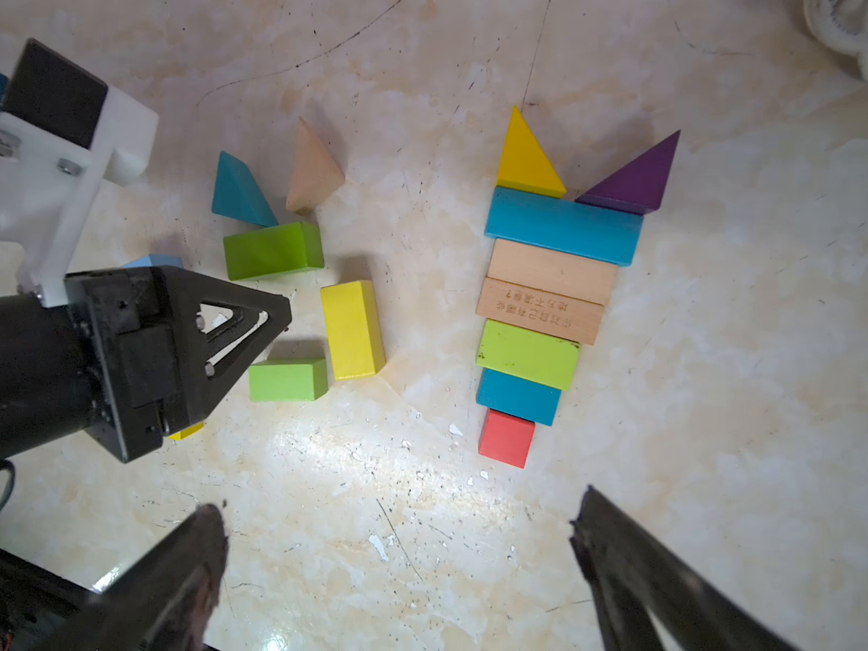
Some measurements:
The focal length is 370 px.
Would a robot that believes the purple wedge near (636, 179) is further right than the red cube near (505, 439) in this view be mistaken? no
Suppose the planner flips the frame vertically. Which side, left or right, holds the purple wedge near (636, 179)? right
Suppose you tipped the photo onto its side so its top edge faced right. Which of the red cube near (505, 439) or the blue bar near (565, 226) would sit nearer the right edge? the blue bar
